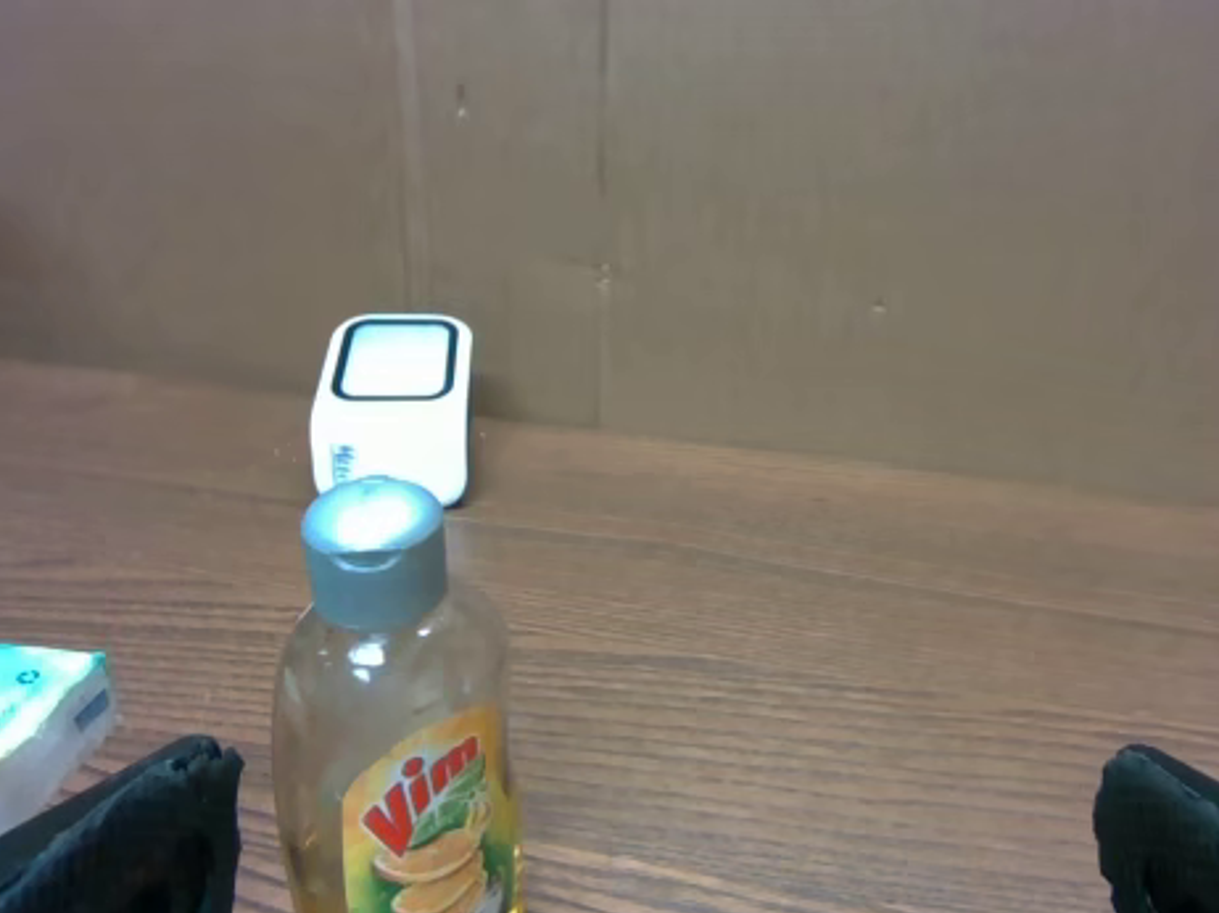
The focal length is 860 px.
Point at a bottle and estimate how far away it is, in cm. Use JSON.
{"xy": [394, 787], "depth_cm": 20.5}
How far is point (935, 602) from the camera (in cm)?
46.8
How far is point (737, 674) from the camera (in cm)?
40.1
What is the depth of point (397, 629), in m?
0.198
